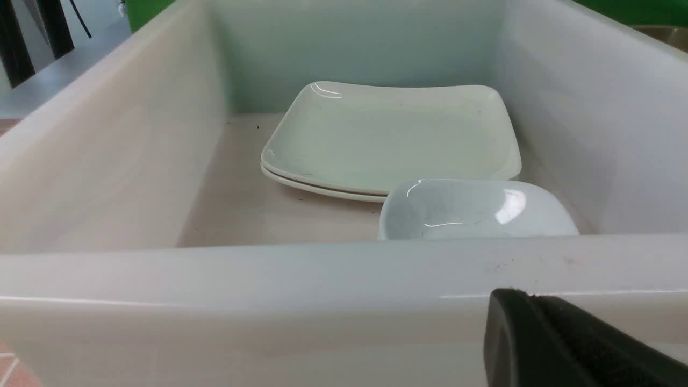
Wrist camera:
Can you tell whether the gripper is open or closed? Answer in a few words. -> Can't tell from this view
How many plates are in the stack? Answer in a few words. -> Two plates
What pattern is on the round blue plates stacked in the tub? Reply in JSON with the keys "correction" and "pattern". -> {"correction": "The stacked plates are white and squarish with rounded corners, not round and blue.", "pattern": "none, they are plain"}
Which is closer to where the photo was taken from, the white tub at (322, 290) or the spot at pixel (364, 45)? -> the white tub at (322, 290)
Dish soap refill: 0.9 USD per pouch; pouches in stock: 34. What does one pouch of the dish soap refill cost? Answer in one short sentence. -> One pouch costs 0.9 USD.
